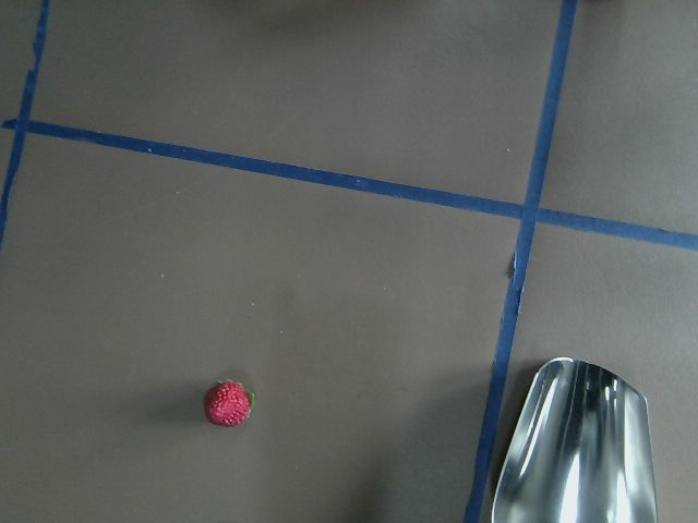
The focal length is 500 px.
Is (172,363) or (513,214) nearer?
(513,214)

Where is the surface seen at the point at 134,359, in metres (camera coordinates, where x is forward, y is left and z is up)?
(0.383, 0.164, -0.075)

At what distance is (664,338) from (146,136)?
40.1 centimetres

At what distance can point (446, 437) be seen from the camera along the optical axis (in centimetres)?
35.3

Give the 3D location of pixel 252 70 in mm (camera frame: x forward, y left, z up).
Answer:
(381, 74, 144)

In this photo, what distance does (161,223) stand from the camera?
385 millimetres

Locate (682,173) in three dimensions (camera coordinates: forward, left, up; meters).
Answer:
(0.342, -0.225, 0.059)

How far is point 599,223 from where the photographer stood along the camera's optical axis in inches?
13.65

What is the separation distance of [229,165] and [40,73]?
17.7 centimetres

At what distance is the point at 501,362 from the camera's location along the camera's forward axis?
35.0 centimetres

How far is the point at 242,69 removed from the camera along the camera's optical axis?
382 mm

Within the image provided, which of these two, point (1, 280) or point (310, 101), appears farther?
point (1, 280)

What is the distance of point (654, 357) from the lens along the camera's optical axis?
0.339 meters

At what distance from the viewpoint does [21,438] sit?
1.282 ft

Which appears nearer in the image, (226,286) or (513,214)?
(513,214)

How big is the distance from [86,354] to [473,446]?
0.972 feet

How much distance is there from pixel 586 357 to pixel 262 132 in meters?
0.281

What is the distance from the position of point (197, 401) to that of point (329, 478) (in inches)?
4.42

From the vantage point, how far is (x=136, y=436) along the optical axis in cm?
38.0

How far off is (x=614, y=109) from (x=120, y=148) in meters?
0.365

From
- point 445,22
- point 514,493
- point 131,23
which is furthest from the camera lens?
point 131,23

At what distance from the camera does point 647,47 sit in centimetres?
34.8

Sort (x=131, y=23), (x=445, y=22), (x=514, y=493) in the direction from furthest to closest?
1. (x=131, y=23)
2. (x=445, y=22)
3. (x=514, y=493)
